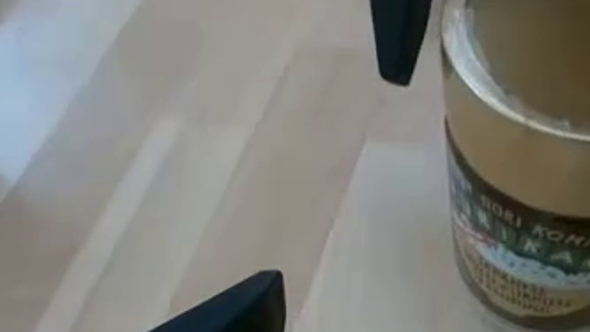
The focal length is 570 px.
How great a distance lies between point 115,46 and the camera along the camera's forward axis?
0.978 feet

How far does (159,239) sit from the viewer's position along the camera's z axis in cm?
22.8

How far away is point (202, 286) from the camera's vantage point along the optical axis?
0.212 metres

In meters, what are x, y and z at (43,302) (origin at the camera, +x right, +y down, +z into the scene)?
(-0.090, 0.051, 0.226)

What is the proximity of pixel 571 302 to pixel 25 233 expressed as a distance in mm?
208

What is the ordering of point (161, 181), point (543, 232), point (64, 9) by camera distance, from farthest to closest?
1. point (64, 9)
2. point (161, 181)
3. point (543, 232)

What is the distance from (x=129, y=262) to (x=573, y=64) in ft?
0.589

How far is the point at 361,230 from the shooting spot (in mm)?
207

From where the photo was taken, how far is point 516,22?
0.100 m

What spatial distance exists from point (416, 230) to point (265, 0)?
14.8 cm

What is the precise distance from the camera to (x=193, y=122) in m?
0.257

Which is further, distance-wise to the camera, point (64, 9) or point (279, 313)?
point (64, 9)

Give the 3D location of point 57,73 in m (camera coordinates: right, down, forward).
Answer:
(-0.110, -0.043, 0.297)

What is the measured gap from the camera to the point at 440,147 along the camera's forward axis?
0.218m

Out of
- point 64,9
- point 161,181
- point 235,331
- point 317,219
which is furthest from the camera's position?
point 64,9

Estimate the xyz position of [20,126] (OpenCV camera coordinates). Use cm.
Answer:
(-12.0, -1.7, 28.3)

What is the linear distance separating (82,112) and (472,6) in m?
0.216

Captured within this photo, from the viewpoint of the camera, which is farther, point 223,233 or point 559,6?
point 223,233

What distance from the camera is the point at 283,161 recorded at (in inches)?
9.19

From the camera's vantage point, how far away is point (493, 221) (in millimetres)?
113

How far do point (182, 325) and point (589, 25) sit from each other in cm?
8.4

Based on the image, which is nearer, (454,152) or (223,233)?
(454,152)

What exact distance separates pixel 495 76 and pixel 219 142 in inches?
6.57
